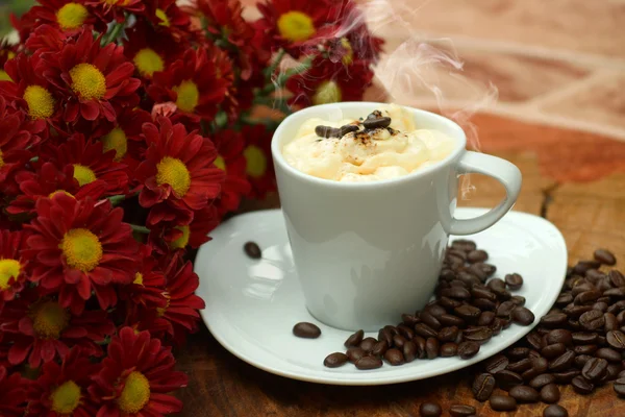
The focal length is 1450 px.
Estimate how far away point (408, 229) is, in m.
0.59
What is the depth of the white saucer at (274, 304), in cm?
62.8
